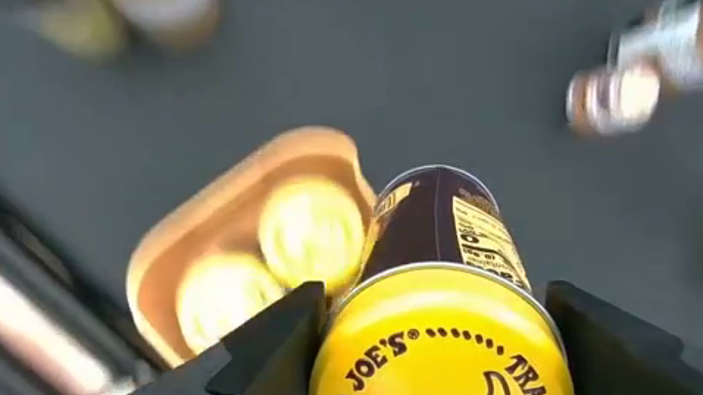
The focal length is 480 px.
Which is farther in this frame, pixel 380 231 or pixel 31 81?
pixel 31 81

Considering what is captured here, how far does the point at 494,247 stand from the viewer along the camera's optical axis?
96 mm

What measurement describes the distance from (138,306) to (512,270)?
195mm

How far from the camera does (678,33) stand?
29.3 centimetres

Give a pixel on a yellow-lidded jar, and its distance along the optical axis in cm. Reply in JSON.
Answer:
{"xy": [440, 375], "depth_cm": 7.7}

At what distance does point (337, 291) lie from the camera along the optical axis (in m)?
0.224

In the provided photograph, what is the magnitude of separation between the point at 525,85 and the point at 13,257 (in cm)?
35.4

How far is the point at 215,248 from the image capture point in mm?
234

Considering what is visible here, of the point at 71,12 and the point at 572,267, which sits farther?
the point at 572,267

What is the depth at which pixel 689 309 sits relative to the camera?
383 millimetres

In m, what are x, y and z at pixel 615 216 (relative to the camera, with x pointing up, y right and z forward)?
(-0.015, 0.214, 0.369)

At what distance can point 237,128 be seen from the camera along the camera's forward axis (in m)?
0.321

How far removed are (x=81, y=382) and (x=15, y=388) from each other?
0.114 feet

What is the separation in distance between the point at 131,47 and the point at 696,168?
1.435 feet

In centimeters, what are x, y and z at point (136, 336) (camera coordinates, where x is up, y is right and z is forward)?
(-8.9, -13.6, 30.6)

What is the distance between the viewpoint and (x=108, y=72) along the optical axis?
30.8 cm

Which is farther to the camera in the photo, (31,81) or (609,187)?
(609,187)

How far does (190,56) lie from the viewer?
1.034 feet
